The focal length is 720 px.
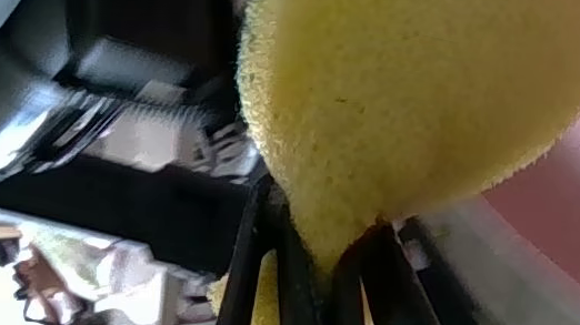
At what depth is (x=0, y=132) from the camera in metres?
0.26

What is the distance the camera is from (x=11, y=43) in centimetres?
23.0

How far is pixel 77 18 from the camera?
0.19 metres

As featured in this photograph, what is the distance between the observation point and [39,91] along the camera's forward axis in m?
0.24

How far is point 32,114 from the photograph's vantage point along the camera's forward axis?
0.25 meters

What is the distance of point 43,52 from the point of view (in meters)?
0.22

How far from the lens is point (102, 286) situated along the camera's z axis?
1.74 metres

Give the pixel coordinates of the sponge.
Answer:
(419, 21)

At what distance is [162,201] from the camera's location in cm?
54.2
